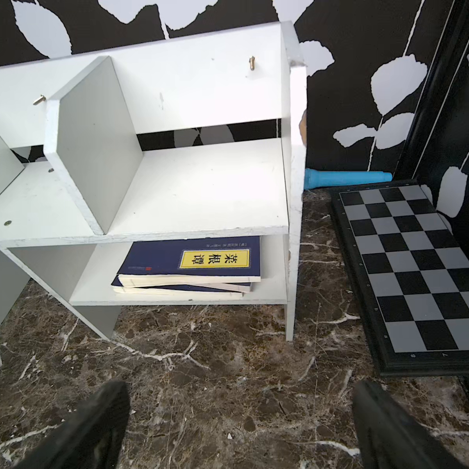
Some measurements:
Prompt: Give the horizontal offset in the image from the fingertips to the checkered board at (436,324). [centimetres] A rough figure will do. Say it as you would aloud.
Response: Right: twenty-eight centimetres.

Prompt: How far forward along the approach axis does the checkered board at (436,324) sit relative to the gripper's fingertips? [centimetres] A rough figure will do. Say it as you would aloud.
Response: Twenty-two centimetres.

